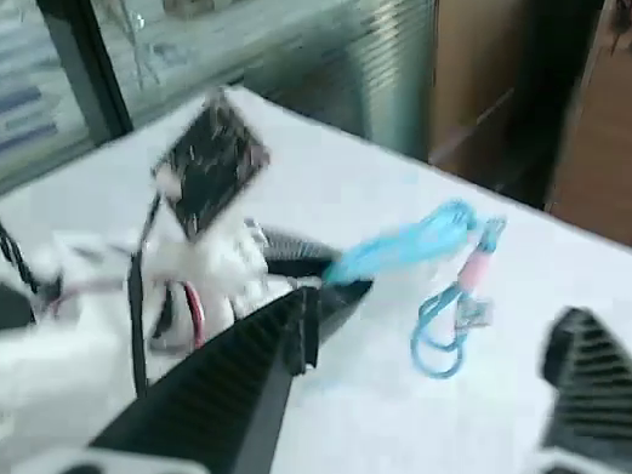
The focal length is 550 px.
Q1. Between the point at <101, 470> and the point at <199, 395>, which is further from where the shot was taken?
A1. point at <199, 395>

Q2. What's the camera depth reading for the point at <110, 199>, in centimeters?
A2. 65.6

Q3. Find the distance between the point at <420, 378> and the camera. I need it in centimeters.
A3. 45.0

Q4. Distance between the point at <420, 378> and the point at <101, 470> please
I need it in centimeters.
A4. 40.1

